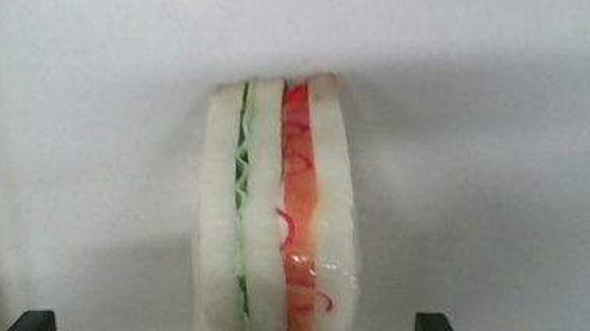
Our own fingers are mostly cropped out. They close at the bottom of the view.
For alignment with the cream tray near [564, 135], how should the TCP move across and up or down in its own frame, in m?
Shift 0.123 m to the right and 0.036 m up.
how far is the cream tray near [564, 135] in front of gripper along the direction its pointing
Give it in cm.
Estimated 8.2 cm.
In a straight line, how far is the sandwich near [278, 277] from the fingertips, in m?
Around 0.016 m, I'd say.
